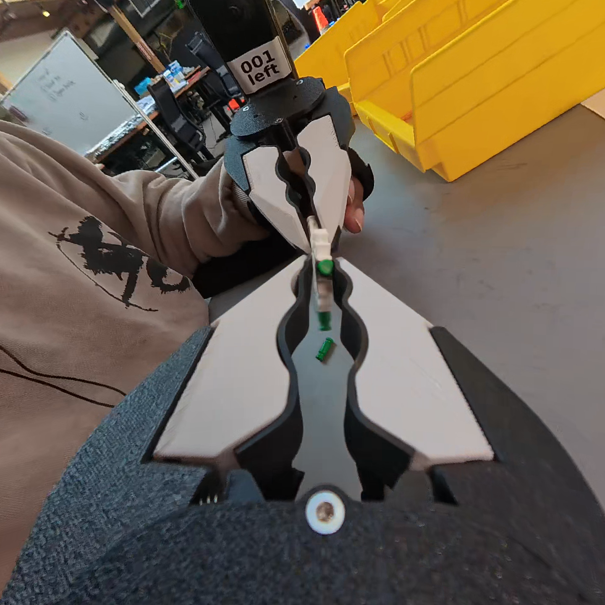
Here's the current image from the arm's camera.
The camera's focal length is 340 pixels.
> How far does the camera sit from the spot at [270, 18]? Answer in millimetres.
208 millimetres
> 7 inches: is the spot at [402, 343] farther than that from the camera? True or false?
false
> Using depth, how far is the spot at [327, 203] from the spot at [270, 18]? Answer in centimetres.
13.1 centimetres
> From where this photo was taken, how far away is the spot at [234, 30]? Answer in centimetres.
20.9 centimetres
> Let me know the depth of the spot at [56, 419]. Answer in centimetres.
22.9 centimetres
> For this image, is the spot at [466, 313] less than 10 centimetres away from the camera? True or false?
false
